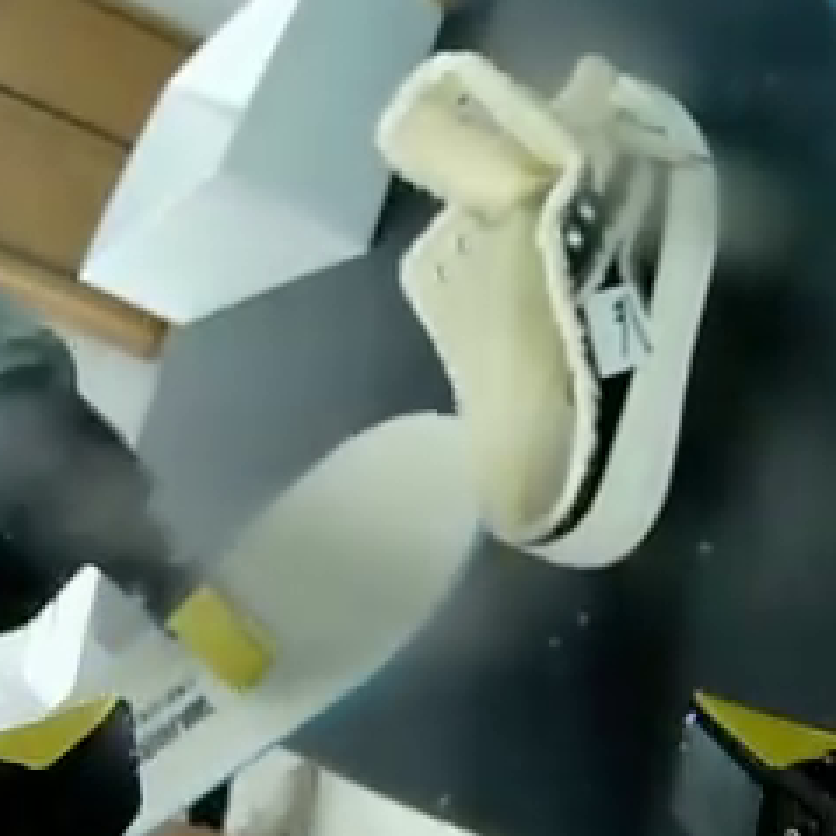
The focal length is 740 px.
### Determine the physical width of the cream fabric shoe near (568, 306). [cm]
Edge to edge, the cream fabric shoe near (568, 306) spans 13.2 cm.

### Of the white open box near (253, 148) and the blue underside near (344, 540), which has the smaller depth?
Measured from the camera, the closer of the white open box near (253, 148) and the blue underside near (344, 540) is the blue underside.

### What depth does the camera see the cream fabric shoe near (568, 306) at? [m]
Looking through the camera, the cream fabric shoe near (568, 306) is about 0.272 m away.

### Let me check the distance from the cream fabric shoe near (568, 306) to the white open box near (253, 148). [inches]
A straight line from the cream fabric shoe near (568, 306) to the white open box near (253, 148) would be 13.3 in long.

